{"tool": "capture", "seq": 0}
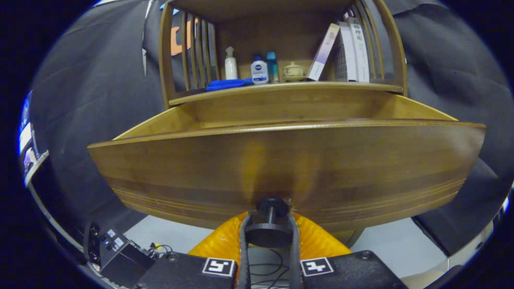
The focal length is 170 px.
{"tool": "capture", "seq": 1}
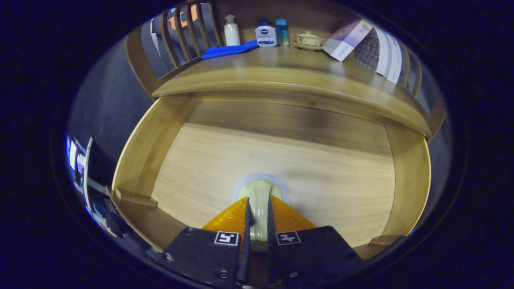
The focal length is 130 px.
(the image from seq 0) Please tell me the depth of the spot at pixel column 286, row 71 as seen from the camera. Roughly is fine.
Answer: 526 millimetres.
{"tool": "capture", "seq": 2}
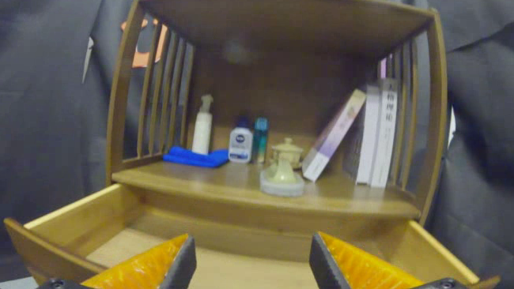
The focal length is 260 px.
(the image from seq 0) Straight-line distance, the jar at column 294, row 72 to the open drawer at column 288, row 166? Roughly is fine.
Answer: 509 millimetres.
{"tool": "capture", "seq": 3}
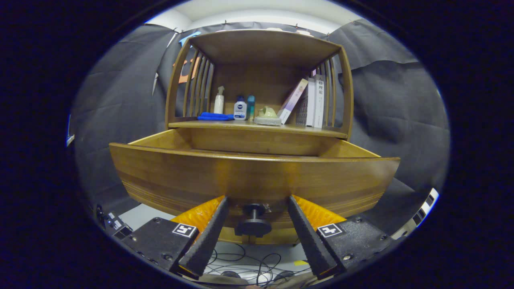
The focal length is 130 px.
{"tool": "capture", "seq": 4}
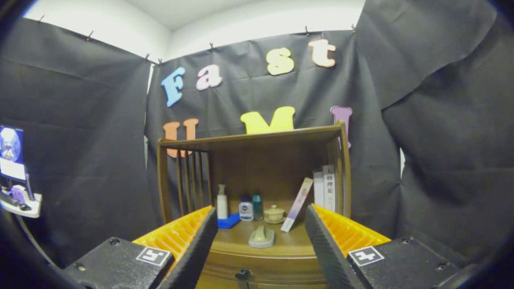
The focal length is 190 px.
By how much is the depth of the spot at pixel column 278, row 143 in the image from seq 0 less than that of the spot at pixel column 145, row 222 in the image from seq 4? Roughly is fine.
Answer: 1013 millimetres.
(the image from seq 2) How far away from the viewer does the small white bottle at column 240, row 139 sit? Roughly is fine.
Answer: 680 millimetres.
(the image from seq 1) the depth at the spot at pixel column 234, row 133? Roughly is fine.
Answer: 236 millimetres.
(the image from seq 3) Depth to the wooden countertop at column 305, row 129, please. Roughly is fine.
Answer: 345 millimetres.
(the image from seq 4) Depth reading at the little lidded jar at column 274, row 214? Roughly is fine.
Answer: 691 millimetres.
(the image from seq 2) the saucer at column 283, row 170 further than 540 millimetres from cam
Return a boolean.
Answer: False
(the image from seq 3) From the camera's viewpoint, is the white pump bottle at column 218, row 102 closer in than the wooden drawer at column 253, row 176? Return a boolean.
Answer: False
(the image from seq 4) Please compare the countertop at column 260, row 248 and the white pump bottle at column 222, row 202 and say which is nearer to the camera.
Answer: The countertop.
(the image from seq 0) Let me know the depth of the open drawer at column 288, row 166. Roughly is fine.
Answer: 113 millimetres.
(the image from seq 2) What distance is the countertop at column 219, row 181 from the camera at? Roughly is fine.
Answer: 479 millimetres.
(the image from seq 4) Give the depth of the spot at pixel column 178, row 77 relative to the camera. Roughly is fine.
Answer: 1426 millimetres.
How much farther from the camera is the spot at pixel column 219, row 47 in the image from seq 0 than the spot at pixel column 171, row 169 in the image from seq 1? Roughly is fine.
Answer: 381 millimetres.
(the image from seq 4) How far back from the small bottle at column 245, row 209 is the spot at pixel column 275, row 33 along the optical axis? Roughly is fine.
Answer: 590 millimetres.
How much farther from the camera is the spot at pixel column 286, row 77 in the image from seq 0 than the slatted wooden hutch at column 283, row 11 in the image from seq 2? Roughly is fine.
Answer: 126 millimetres.
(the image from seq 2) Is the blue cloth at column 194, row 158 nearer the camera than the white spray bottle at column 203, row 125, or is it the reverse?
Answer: The blue cloth.
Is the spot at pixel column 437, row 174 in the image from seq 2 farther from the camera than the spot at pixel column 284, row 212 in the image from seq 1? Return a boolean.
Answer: True
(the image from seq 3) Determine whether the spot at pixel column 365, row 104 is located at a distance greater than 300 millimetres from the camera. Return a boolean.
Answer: True
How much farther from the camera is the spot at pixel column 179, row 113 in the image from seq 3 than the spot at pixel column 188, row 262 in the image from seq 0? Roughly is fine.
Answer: 795 millimetres.
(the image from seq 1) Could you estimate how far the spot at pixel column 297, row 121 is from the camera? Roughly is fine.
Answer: 236 millimetres.
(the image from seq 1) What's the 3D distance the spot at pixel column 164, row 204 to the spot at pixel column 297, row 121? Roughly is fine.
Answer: 324 millimetres.
